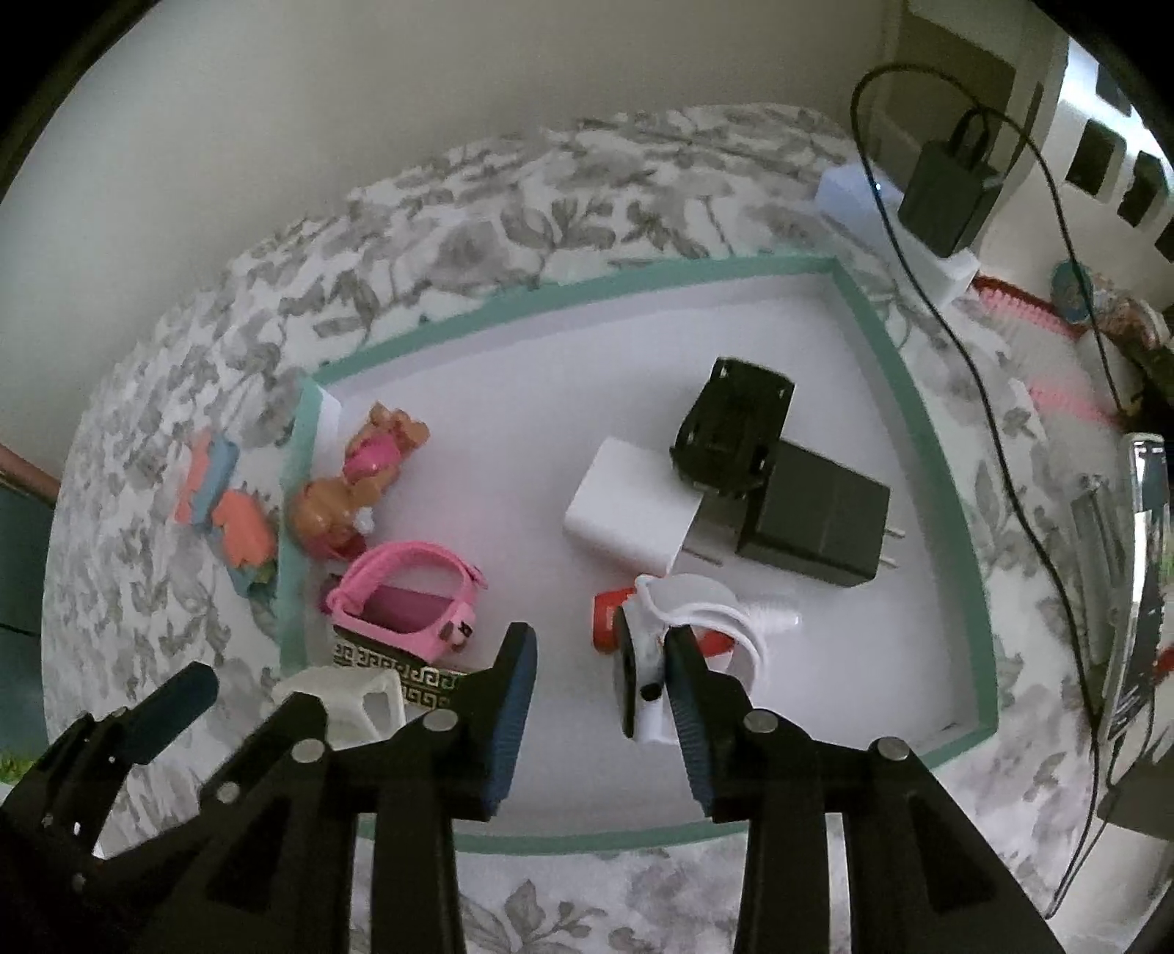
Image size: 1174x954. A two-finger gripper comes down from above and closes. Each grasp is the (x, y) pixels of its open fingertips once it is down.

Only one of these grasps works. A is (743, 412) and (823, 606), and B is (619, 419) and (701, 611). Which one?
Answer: B

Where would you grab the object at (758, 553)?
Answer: [[652, 438], [694, 598]]

